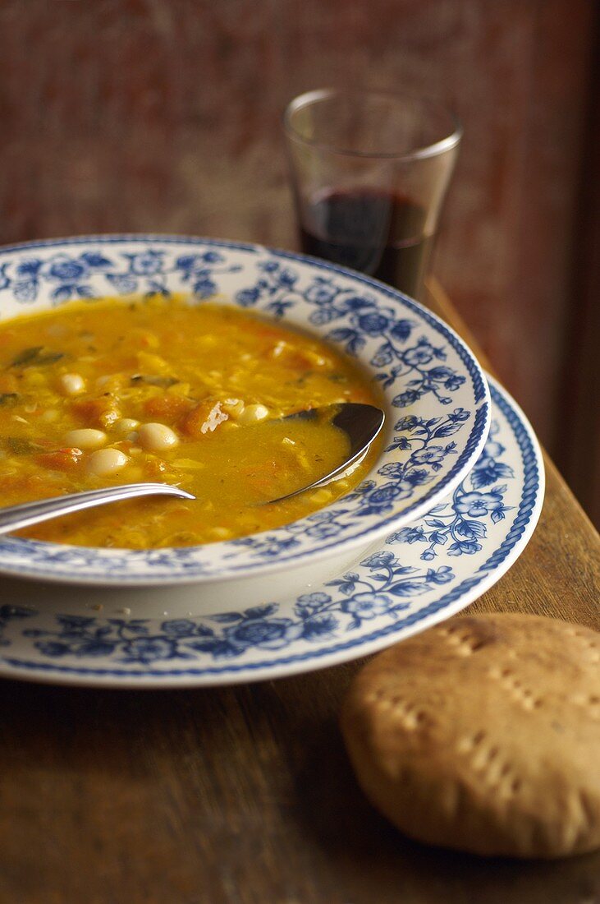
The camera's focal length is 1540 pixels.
longest extent of the wine glass rim seen at (x=371, y=154):
7.3 cm
breadth of the drinking glass seen at (x=370, y=179):
6.7 cm
